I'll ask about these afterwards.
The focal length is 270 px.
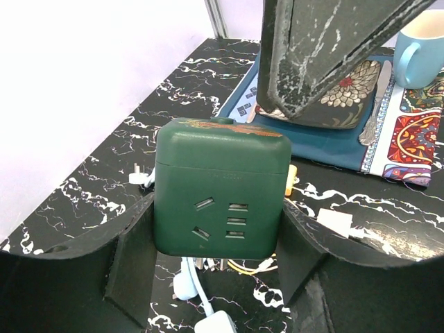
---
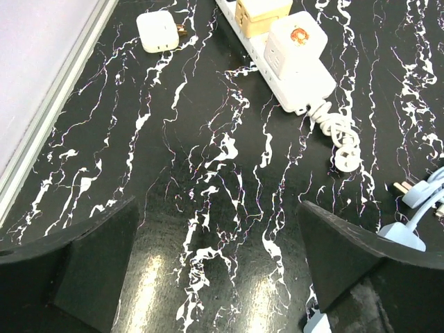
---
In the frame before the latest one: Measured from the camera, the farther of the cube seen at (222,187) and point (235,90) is point (235,90).
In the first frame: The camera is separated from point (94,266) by 6.7 cm.
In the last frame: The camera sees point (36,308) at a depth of 6.6 cm.
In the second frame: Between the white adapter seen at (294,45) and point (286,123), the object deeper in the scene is point (286,123).
